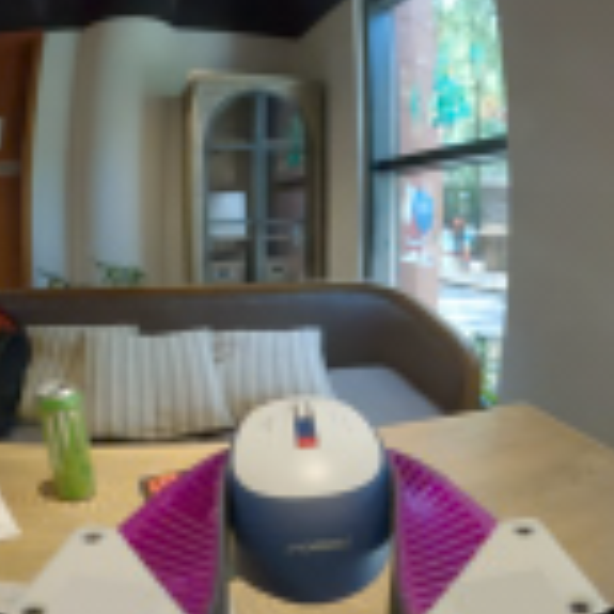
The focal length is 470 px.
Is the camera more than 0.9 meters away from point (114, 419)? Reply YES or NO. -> YES
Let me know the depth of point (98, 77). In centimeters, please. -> It's roughly 254.1 centimeters from the lens.
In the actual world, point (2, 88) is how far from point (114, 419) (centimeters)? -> roughly 271.1 centimeters
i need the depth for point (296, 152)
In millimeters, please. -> I'd say 2916 millimeters.
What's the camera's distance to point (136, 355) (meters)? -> I'd estimate 1.369 meters.
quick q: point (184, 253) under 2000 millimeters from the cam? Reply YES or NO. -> NO
